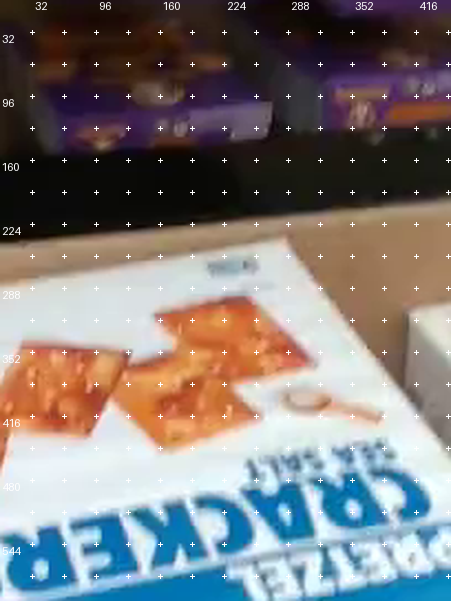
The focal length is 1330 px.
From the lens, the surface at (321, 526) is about 27.3 centimetres away.
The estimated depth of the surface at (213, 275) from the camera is 36.7 centimetres.
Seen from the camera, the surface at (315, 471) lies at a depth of 28.9 centimetres.
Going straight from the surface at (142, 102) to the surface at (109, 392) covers 57.9 centimetres.
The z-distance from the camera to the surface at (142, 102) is 87.4 centimetres.
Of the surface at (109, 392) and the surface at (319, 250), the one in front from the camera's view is the surface at (109, 392).
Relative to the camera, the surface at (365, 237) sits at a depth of 39.9 centimetres.
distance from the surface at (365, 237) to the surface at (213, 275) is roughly 5.6 centimetres
